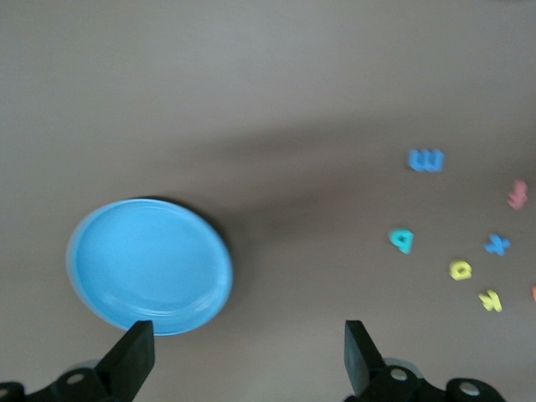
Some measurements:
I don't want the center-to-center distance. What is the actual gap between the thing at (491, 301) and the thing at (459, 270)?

Roughly 4 cm.

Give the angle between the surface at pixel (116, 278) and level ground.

Roughly 5°.

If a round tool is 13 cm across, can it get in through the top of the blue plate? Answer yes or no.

Yes.

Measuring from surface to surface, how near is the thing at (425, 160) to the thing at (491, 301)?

Roughly 21 cm.

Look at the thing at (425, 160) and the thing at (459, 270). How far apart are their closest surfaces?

Roughly 14 cm.

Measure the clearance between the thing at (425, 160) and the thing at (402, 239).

Roughly 8 cm.

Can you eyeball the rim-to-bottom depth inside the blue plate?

Roughly 2 cm.

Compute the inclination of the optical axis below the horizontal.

Roughly 71°.

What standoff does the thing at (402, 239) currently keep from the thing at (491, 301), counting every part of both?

Roughly 14 cm.

